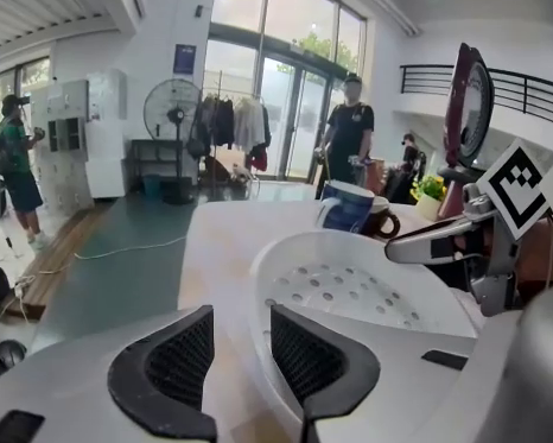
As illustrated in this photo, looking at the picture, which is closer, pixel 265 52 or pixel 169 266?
pixel 169 266

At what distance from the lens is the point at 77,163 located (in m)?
1.352

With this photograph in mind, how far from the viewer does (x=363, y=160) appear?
1.653 meters

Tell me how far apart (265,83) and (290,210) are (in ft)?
11.177

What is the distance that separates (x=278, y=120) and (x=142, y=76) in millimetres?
2415

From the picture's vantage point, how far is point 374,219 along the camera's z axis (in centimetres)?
32.2

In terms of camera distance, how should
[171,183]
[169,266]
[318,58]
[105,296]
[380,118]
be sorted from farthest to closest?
[380,118]
[318,58]
[171,183]
[169,266]
[105,296]

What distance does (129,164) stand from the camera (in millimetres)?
1845

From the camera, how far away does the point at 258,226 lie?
0.300 metres

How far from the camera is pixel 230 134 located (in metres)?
2.367

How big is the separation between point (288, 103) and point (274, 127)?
557mm

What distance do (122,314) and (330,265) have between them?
106.4 cm

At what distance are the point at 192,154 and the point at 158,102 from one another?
919 mm

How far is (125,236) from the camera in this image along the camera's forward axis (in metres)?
1.180

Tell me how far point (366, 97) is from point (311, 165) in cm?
211.2

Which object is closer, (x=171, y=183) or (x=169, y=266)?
(x=169, y=266)

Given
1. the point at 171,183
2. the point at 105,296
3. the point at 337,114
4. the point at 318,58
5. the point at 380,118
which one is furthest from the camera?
the point at 380,118

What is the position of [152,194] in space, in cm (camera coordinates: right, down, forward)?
(-155.5, -34.9, 192.0)

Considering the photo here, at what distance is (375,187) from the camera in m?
2.746

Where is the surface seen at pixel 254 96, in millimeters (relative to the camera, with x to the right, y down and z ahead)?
(-313, -2177, 2745)

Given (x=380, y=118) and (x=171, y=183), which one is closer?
(x=171, y=183)

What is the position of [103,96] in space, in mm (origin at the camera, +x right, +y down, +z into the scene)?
(-2017, -1548, 1282)

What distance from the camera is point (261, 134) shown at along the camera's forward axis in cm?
258.6
